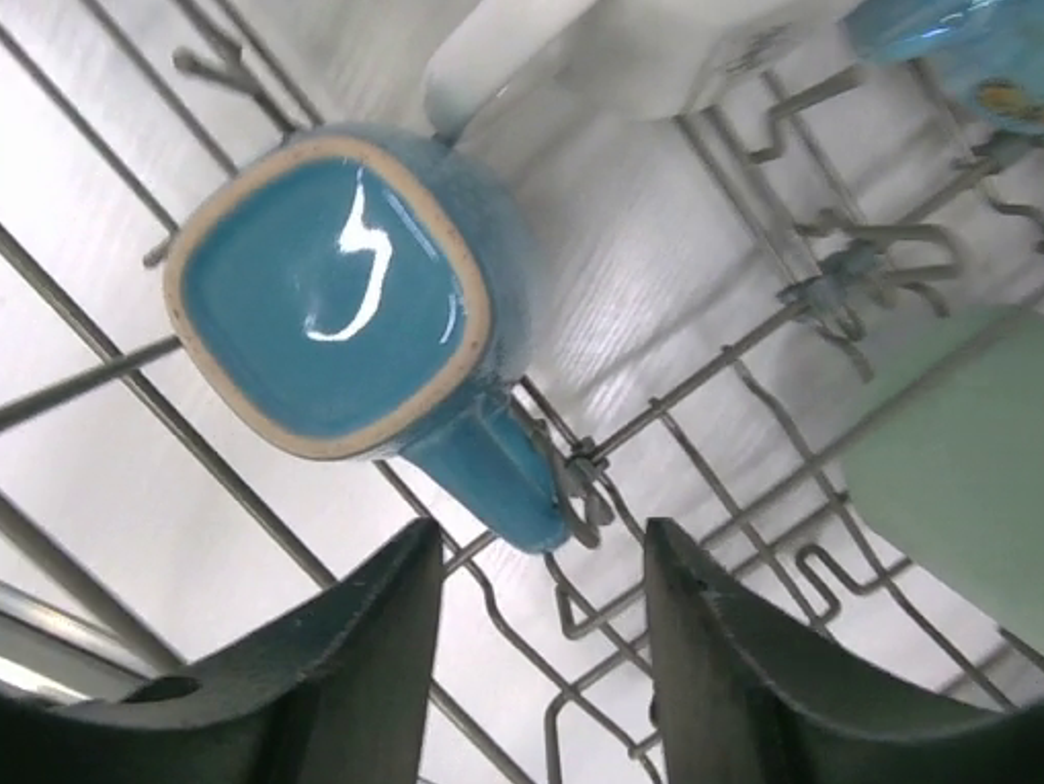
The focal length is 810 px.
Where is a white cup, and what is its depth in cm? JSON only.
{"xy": [665, 13], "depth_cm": 15.3}
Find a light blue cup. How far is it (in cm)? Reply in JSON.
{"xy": [353, 284], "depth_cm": 14.3}
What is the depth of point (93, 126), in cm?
26.5
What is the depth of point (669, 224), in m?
0.277
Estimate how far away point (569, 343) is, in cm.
28.7
